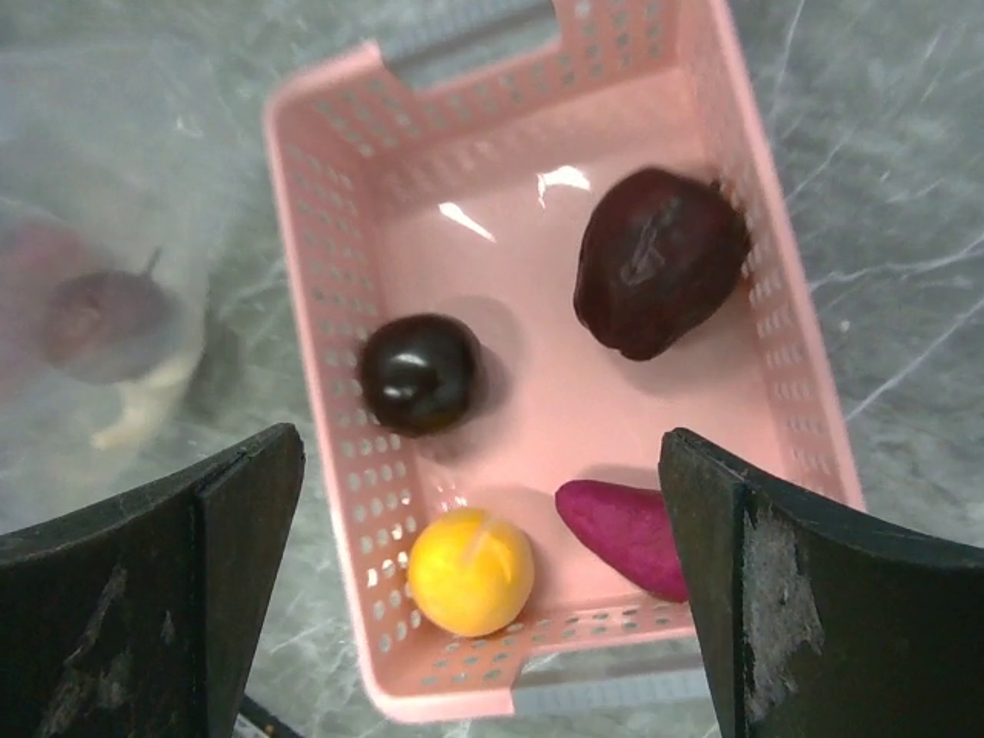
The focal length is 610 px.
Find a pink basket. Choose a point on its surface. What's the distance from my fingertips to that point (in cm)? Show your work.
Where the fingertips would meet: at (491, 433), depth ≈ 14.9 cm
Pink basket: at (442, 199), depth ≈ 34.9 cm
Ahead = object depth − fingertip depth = 34.9 − 14.9 = 20.0 cm
Right of the fingertips ≈ -3.2 cm
Down from the fingertips ≈ -11.2 cm
Total distance = √(ahead² + right² + down²) = √(20.0² + (-3.2)² + (-11.2)²) = 23.1 cm
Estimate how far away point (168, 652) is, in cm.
8.9
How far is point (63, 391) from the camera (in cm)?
41.7
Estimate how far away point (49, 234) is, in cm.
39.8
